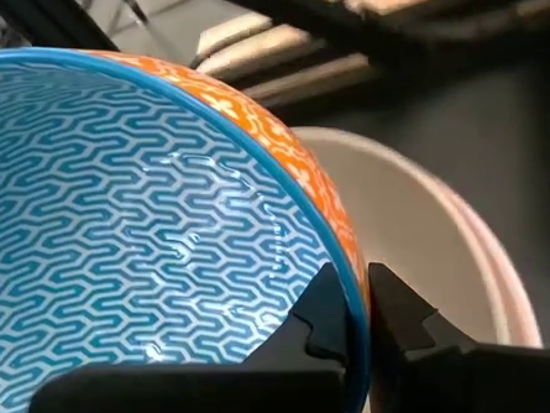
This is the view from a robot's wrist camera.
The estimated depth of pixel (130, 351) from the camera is 15 cm.
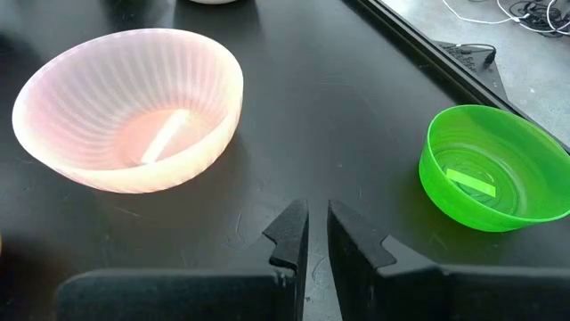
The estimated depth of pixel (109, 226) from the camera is 23 cm.
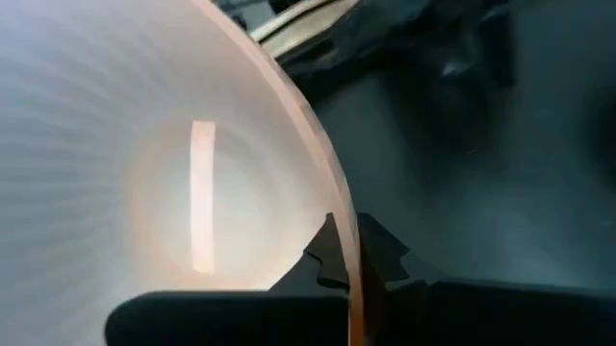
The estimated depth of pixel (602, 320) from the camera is 3 cm.
